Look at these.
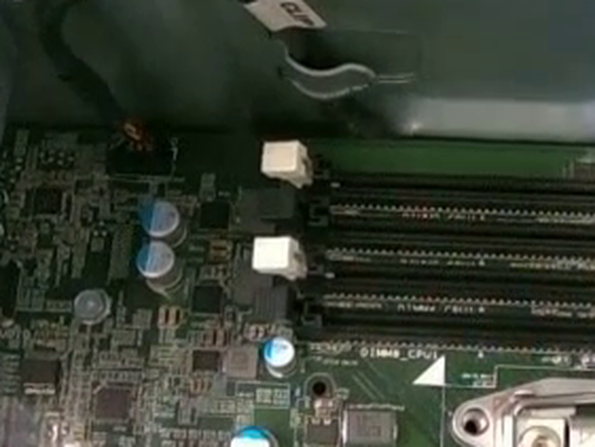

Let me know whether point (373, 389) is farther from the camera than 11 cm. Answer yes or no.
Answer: yes
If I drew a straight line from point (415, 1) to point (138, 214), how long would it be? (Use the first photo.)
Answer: around 7.7 cm
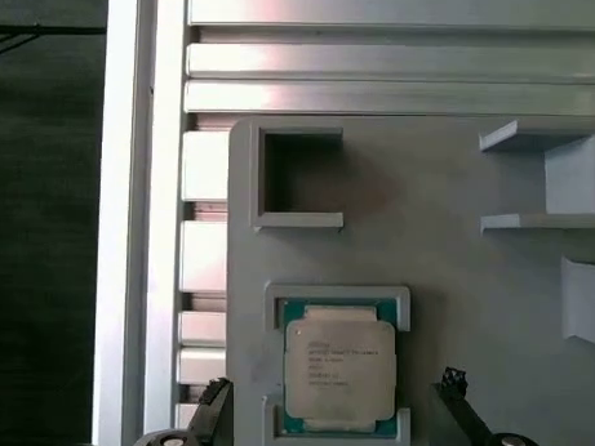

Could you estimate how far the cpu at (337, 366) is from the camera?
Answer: around 20.3 cm
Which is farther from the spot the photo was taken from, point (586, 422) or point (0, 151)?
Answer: point (0, 151)
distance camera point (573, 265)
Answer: around 21.0 cm
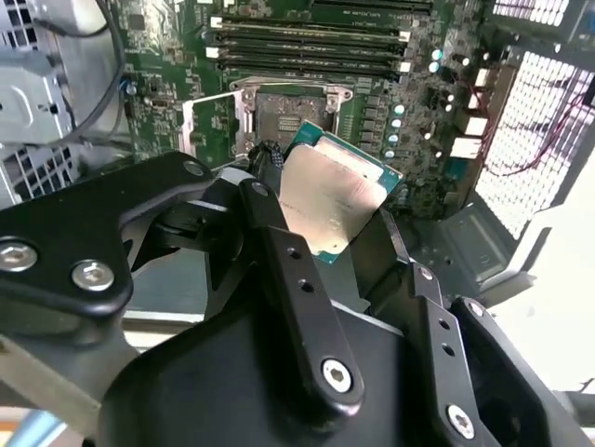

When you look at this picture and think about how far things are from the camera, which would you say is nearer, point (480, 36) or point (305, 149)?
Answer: point (305, 149)
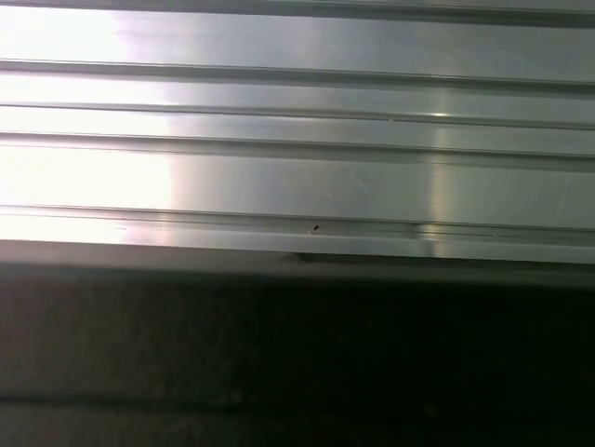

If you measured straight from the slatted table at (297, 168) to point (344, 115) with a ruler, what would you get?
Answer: around 3.8 cm
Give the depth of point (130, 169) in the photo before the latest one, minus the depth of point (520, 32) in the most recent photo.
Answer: -9.7 cm
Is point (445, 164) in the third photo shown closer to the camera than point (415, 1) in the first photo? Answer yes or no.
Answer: no
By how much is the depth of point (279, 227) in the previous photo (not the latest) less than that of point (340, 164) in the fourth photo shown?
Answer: 9.9 cm
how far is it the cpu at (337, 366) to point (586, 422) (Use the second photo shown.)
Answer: around 10.9 cm
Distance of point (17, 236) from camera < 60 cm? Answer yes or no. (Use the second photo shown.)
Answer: no
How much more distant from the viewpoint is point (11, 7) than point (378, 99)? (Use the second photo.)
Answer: around 87.8 cm
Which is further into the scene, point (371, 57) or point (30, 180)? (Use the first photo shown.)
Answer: point (30, 180)
